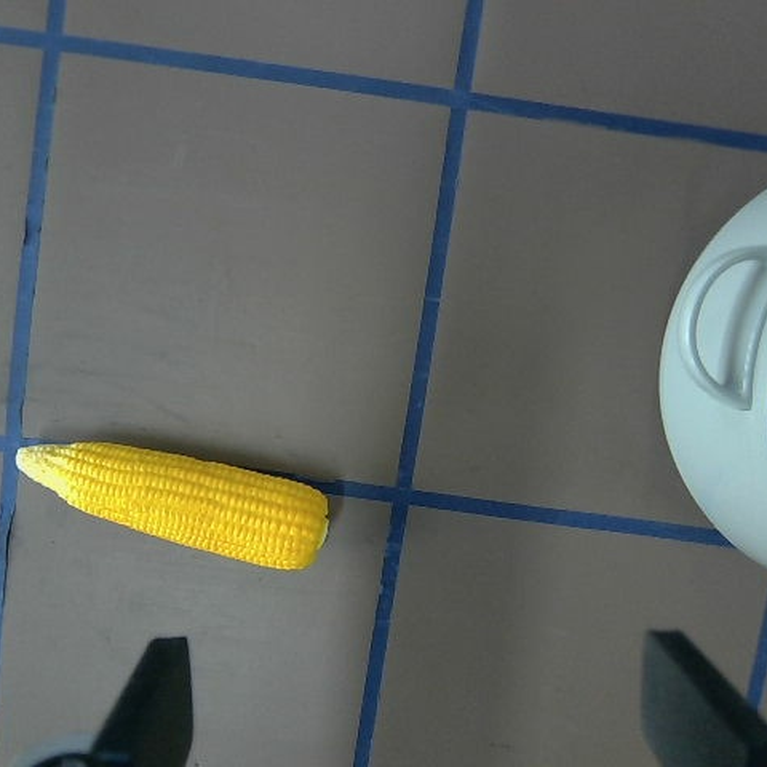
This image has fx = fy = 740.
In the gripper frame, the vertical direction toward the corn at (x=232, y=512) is down.
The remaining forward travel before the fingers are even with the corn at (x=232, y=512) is 9.7 inches.
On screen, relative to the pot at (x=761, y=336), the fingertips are lower.
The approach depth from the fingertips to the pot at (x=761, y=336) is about 6.5 inches.
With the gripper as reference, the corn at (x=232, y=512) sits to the left.
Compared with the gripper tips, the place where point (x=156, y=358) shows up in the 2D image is higher.
